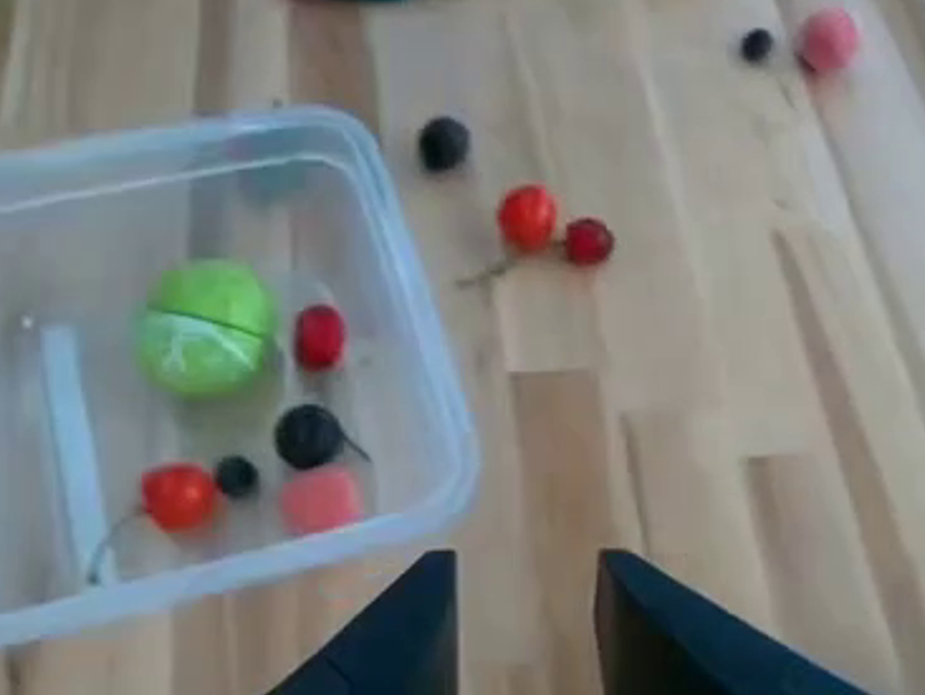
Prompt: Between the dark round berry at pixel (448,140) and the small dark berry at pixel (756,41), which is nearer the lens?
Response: The dark round berry.

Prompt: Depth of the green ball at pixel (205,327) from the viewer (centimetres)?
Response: About 28.9 centimetres from the camera.

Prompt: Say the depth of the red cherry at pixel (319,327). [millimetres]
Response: I'd say 317 millimetres.

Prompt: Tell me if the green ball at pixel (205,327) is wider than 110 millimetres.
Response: No

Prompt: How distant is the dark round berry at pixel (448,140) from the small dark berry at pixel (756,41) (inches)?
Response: Somewhere around 7.4 inches.

